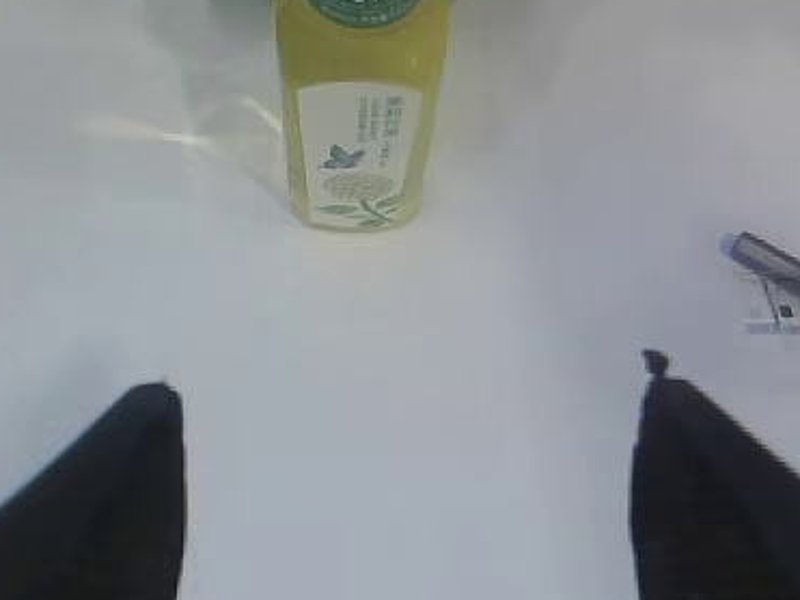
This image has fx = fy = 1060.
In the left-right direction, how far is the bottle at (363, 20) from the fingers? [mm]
I'd say 12 millimetres to the left.
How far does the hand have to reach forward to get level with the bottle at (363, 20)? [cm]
Roughly 24 centimetres.
